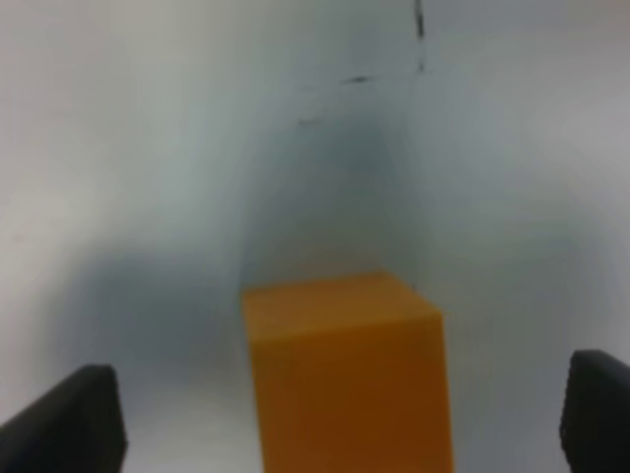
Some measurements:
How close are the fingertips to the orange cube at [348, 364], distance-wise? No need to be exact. Approx. 1 cm
